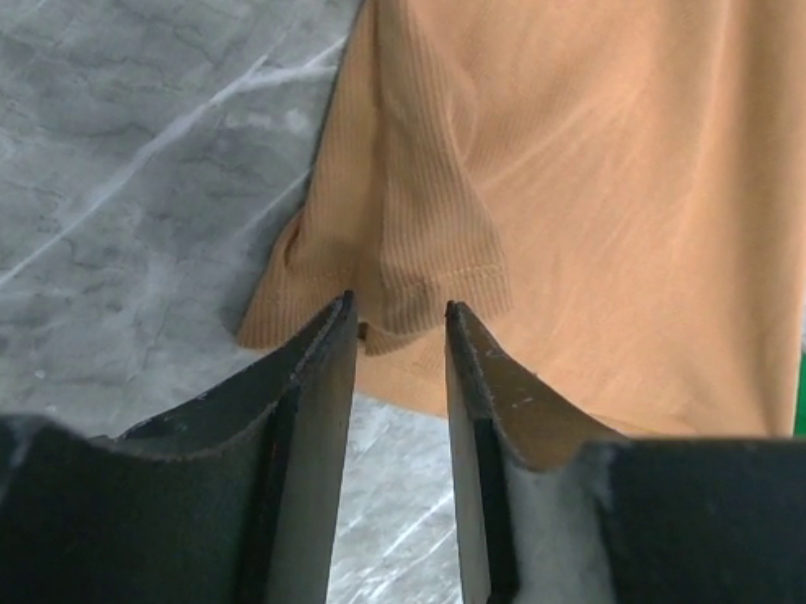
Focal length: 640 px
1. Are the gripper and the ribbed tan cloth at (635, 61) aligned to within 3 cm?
nope
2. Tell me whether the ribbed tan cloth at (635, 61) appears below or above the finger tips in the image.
above
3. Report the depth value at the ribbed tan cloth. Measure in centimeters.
20.3
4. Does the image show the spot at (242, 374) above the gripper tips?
nope
